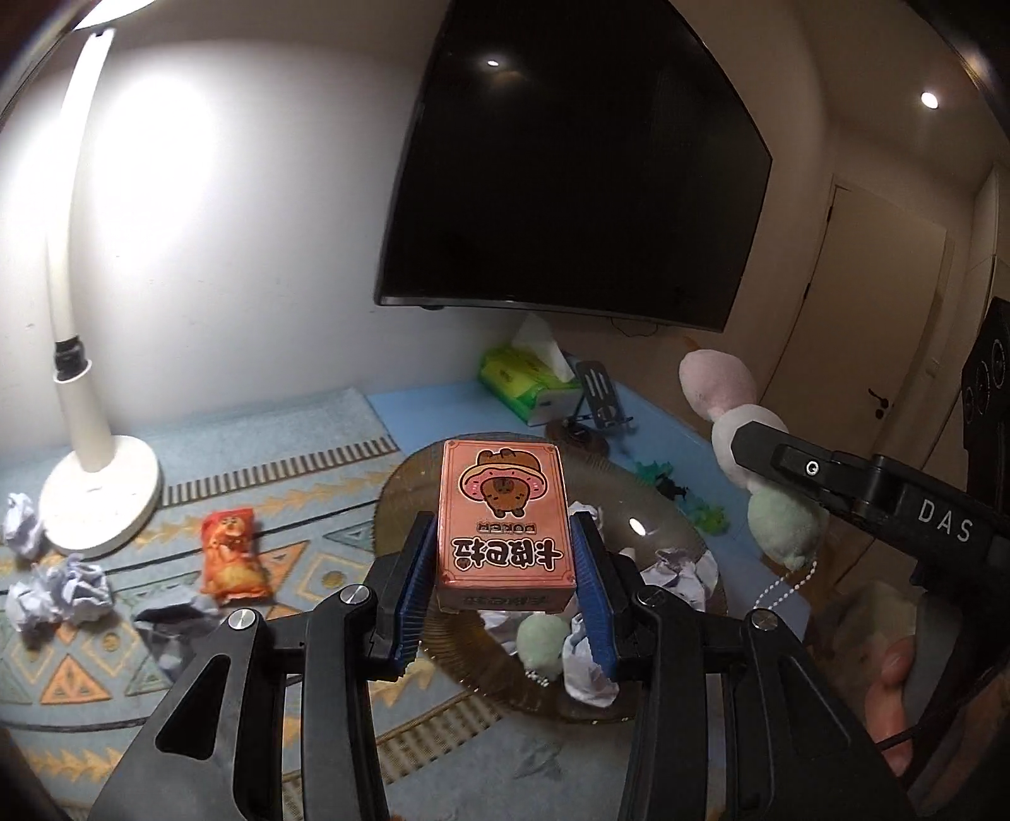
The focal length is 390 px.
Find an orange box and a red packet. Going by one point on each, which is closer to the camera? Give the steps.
Orange box: at (503, 508), depth ~ 11.5 cm
Red packet: at (233, 571), depth ~ 20.8 cm
Depths: 11.5 < 20.8
Closer to the camera: orange box
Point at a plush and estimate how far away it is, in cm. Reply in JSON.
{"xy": [787, 525], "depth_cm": 11.8}
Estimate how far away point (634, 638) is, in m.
0.069
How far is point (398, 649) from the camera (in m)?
0.068
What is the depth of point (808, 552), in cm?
11.5
